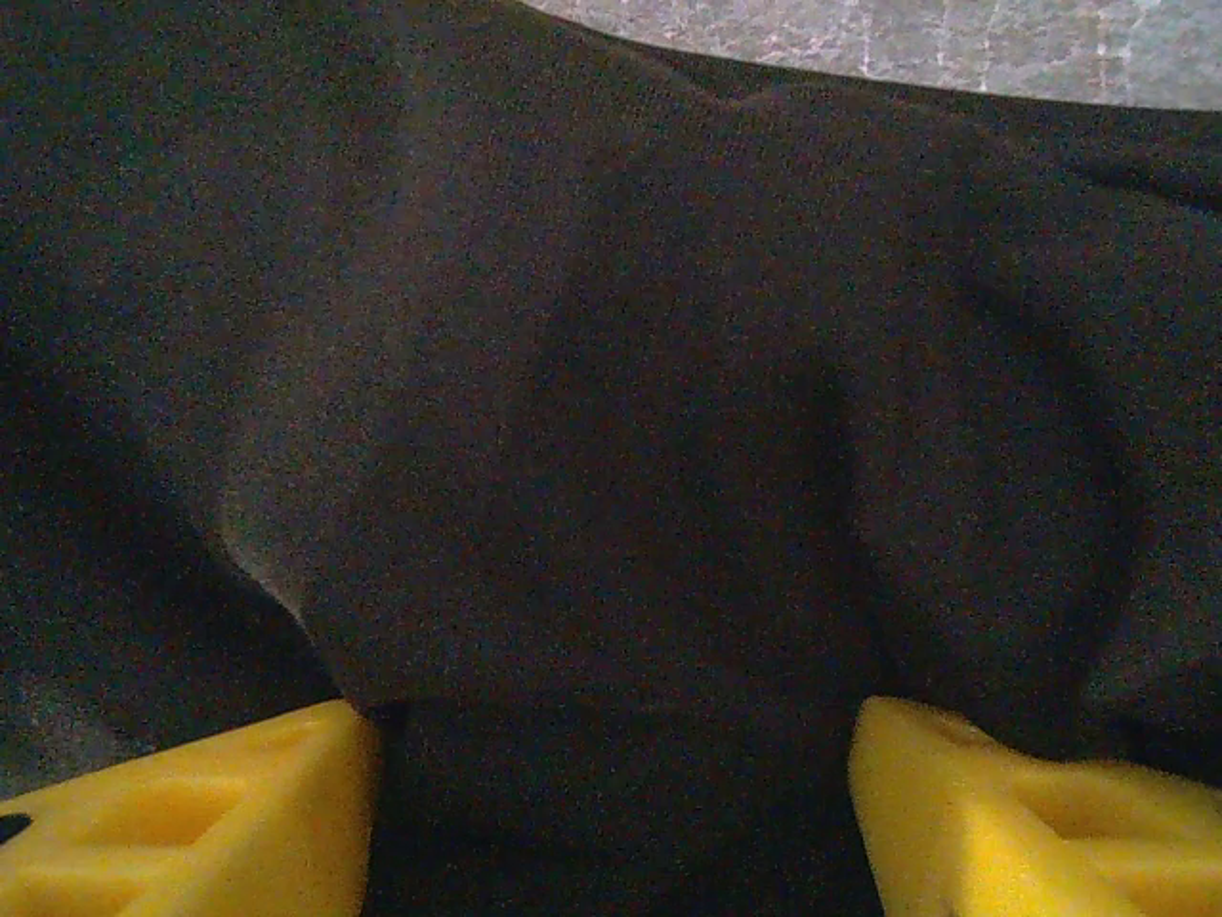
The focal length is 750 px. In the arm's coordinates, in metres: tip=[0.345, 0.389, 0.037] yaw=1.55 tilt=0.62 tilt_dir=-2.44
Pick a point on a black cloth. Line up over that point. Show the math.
Black cloth: pixel (655, 409)
Spot straight below the gripper: (621, 733)
Error right in the picture: about 0.006 m
Error up in the picture: about 0.039 m
Picture right, in the arm's axes = (cos(yaw), sin(yaw)) = (cos(1.55), sin(1.55)) = (0.021, 1.000)
Picture up, in the arm's axes = (-sin(yaw), cos(yaw)) = (-1.000, 0.021)
Move = error right * picture right + error up * picture up = 0.006 * (0.021, 1.000) + 0.039 * (-1.000, 0.021) = (-0.039, 0.007) m
Target = tip + move = (0.345, 0.389) + (-0.039, 0.007) = (0.306, 0.396) m
Length of the move = sqrt((-0.039)^2 + 0.007^2) = 0.040 m
Already lined up (within 0.02 m)? 0.040 >= 0.02, so no
